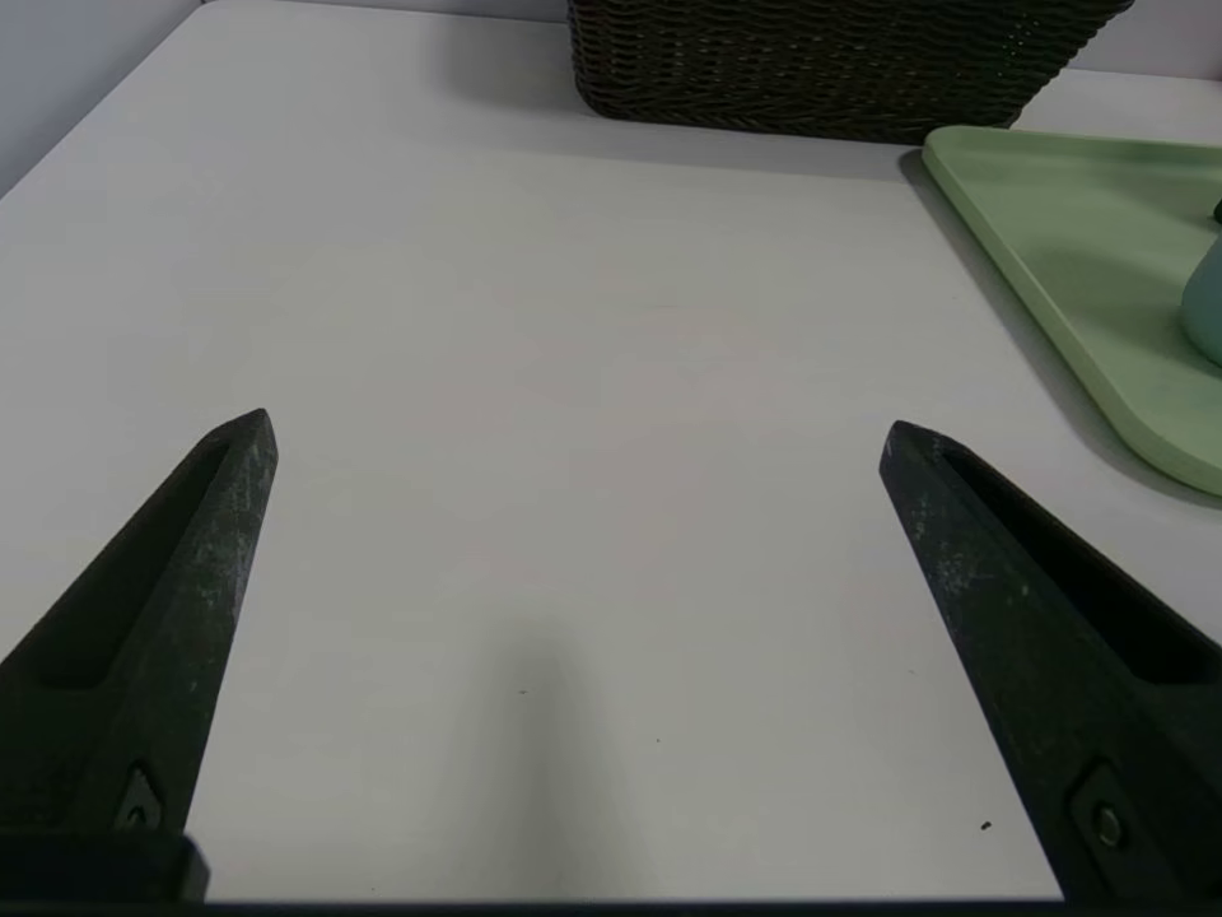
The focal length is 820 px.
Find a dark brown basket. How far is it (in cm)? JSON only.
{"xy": [828, 68], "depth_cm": 40.7}
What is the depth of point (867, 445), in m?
0.266
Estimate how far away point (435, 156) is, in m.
0.397
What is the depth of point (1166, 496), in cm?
25.8
